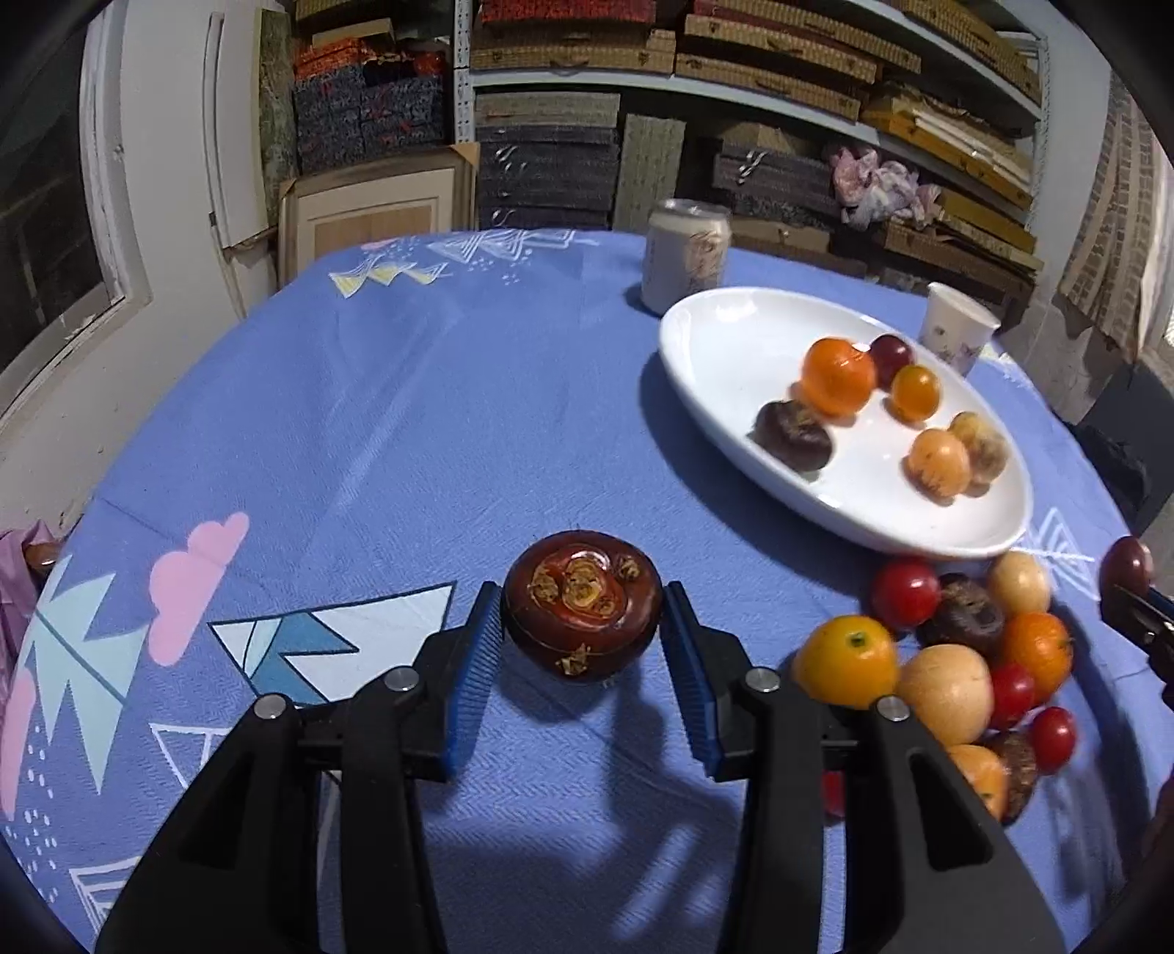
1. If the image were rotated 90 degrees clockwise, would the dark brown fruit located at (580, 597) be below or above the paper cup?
above
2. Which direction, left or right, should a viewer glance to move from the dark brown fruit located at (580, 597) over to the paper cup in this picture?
right
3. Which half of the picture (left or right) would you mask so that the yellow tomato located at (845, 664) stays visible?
left
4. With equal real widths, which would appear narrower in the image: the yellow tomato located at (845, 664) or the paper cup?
the paper cup
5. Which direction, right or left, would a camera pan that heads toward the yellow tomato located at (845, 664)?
right
